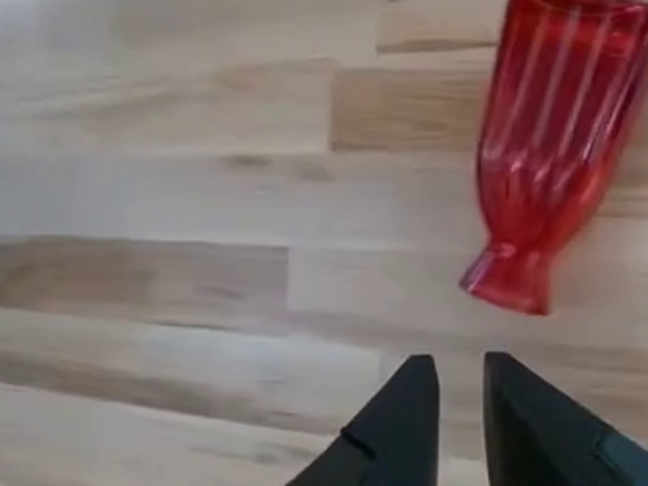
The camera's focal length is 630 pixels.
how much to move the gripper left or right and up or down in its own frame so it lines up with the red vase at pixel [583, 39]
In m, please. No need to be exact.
The gripper should go 0.05 m to the right and 0.06 m up.
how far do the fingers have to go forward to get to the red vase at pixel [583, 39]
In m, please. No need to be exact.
0.12 m or so.
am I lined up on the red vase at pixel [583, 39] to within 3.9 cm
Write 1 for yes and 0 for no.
0
